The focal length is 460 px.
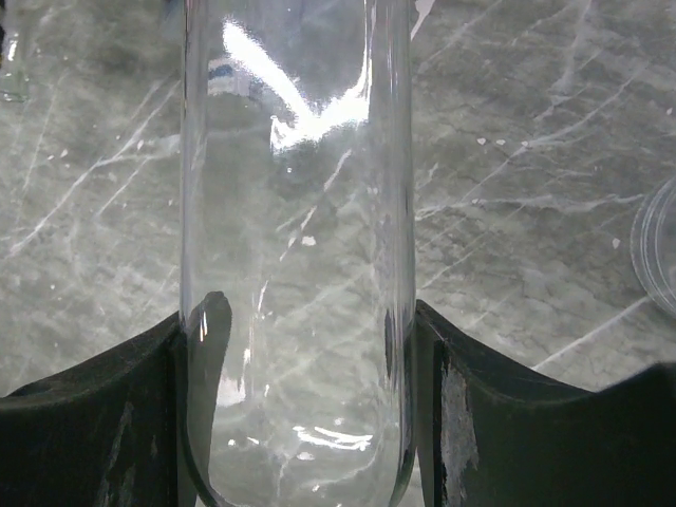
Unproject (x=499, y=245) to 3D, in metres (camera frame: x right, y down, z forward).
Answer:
(0.094, -0.005, 0.269)

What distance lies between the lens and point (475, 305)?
27.3cm

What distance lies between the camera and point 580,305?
0.26 m

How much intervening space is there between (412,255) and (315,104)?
167 millimetres

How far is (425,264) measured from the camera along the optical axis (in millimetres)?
279

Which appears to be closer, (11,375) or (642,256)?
(642,256)

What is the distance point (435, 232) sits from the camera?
10.93 inches

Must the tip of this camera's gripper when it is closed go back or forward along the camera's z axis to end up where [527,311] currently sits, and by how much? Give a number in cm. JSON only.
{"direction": "forward", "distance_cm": 11.6}

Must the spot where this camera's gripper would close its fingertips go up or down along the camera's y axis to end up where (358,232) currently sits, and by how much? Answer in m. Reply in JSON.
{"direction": "up", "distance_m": 0.023}

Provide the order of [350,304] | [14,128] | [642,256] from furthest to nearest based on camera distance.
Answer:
1. [14,128]
2. [642,256]
3. [350,304]

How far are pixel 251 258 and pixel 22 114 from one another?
0.34m

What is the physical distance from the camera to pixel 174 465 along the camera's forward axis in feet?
0.35

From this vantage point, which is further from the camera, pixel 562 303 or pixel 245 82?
pixel 562 303

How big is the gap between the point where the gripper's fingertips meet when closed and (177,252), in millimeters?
201

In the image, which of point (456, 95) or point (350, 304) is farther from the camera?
point (456, 95)

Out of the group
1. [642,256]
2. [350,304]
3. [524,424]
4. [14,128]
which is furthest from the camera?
[14,128]

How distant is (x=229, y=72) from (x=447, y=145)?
181 millimetres

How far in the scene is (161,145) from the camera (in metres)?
0.32

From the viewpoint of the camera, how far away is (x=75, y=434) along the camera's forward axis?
65 millimetres

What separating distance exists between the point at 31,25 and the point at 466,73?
332mm

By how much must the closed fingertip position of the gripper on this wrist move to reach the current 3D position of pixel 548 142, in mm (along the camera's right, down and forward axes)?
(128, -82, 113)

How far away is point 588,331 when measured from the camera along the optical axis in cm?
25.8

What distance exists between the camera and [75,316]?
342 millimetres

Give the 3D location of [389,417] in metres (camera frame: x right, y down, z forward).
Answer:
(0.013, 0.041, 0.114)

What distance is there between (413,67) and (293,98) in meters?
0.18

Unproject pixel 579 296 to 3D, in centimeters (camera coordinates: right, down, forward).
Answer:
(13.6, 2.4, 25.9)
